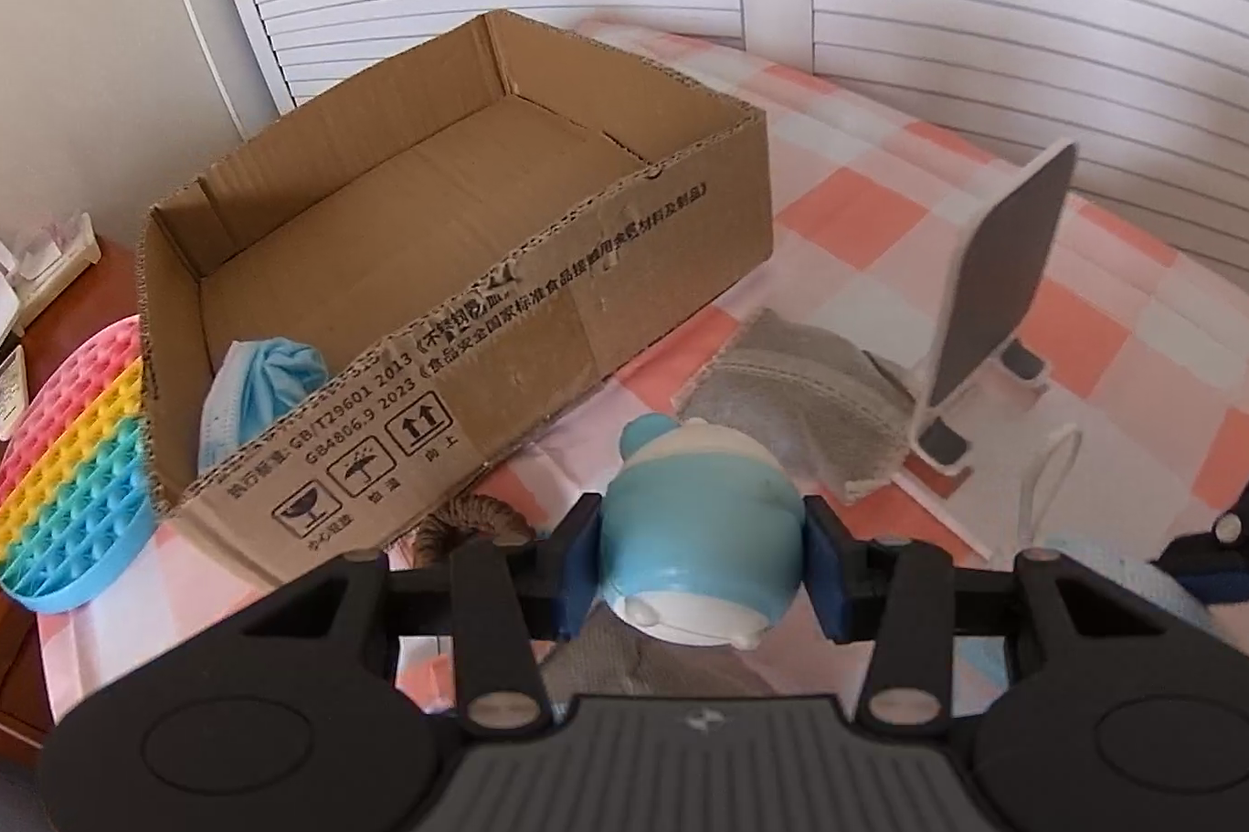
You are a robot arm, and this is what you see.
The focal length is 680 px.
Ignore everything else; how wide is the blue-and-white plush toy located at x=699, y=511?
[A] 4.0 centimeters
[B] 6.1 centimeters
A
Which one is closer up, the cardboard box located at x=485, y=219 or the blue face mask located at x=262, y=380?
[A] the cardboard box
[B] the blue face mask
B
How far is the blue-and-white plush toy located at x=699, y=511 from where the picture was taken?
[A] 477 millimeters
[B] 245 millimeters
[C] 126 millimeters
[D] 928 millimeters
C
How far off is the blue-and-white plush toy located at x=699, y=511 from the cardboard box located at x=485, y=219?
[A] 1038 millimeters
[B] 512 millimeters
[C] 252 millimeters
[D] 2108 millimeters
C
